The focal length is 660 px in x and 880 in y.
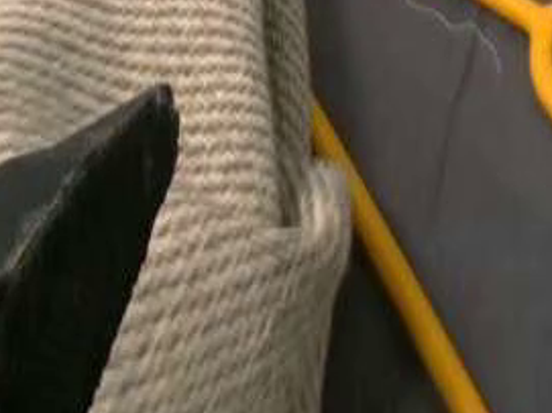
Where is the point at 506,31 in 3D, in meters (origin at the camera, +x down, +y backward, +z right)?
(-0.063, -0.301, 0.110)

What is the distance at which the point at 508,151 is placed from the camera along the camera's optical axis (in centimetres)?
27.6

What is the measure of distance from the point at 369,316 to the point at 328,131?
0.211 ft

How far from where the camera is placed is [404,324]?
0.848 ft

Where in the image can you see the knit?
[13,5]

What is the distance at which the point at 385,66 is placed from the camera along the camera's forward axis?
310 mm

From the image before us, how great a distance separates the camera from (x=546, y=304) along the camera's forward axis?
0.247 meters

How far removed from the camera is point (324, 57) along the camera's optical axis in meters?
0.321

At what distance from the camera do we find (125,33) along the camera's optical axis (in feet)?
0.702

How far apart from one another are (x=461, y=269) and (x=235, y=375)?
0.110 metres

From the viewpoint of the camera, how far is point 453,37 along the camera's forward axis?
0.307m

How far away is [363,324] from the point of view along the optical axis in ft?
0.864

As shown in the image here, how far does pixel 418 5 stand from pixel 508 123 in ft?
0.225

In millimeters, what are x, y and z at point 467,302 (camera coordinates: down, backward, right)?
(28, -255, 75)
